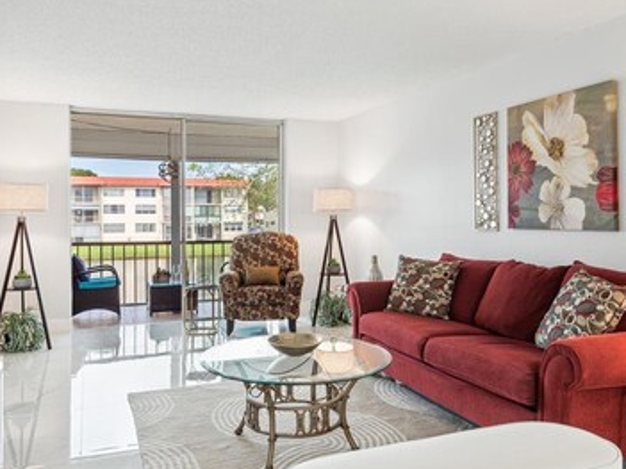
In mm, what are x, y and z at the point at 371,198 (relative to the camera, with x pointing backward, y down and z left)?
(-6465, -414, -670)

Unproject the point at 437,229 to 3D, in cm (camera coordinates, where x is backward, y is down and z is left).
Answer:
(-525, -5, -115)

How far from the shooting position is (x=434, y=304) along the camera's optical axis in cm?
410

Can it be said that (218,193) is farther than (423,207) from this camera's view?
Yes

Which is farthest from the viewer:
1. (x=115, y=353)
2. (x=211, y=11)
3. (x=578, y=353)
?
(x=115, y=353)

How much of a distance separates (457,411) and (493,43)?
8.21ft

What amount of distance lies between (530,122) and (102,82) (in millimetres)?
3600

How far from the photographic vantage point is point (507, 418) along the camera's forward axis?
2.86m

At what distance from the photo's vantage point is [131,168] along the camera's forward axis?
650cm

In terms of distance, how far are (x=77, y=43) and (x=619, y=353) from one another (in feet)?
12.3

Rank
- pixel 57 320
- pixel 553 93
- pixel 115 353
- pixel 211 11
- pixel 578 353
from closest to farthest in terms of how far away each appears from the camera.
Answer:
1. pixel 578 353
2. pixel 211 11
3. pixel 553 93
4. pixel 115 353
5. pixel 57 320

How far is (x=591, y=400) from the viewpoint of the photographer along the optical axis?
261 centimetres

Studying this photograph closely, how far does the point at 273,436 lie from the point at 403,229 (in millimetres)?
3360

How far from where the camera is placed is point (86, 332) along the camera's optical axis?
5.94 meters

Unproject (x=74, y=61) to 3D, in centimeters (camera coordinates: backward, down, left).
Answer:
(-426, -134, 185)

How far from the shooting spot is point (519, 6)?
3.27 m

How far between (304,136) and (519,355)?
4.68 meters

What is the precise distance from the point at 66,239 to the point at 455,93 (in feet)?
14.0

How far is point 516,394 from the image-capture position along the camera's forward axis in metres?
2.78

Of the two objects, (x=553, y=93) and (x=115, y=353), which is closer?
(x=553, y=93)

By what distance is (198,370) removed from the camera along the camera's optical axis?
4.59 meters

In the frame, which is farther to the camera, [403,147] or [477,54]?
[403,147]

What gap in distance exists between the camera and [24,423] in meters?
3.38
